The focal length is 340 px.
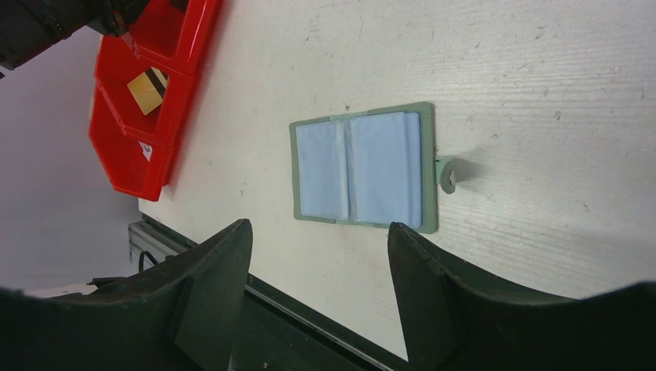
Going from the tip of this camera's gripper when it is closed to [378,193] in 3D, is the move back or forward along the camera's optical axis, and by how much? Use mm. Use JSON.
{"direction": "forward", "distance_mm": 143}

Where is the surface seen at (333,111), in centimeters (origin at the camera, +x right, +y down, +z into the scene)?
(0.7, -7.1, 32.6)

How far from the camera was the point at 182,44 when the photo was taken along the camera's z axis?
41.3cm

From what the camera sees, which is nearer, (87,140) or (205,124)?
(205,124)

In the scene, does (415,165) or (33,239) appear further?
(33,239)

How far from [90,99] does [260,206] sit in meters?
0.47

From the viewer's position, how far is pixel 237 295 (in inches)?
4.91

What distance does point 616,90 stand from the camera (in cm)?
18.8

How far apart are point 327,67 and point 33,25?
0.995 feet

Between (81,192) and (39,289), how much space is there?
0.655ft

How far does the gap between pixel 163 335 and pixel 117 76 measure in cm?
59.2

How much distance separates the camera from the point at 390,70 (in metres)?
0.28

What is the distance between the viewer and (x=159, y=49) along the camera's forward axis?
42.6 cm

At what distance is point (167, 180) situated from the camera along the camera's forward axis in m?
0.58

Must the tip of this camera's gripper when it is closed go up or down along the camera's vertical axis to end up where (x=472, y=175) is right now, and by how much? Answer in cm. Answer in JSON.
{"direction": "up", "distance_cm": 2.5}

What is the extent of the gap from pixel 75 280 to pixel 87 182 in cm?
20.5

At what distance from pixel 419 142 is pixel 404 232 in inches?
6.20

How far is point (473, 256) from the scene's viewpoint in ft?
0.83

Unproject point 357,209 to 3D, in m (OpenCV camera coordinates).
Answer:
(0.029, 0.022, 0.313)

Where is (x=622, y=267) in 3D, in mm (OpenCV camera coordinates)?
(175, 49, 196)

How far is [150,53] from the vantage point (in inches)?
16.36

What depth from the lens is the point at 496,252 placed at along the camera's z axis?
9.50 inches

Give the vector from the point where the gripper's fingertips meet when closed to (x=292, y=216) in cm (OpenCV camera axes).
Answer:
(-3.5, 1.7, 23.3)

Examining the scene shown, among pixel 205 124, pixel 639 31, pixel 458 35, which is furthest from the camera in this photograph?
pixel 205 124

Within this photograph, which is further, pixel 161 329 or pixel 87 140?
pixel 87 140

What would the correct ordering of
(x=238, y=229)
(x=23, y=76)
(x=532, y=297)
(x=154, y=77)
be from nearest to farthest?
(x=532, y=297) < (x=238, y=229) < (x=154, y=77) < (x=23, y=76)

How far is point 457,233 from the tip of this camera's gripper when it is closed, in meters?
0.15
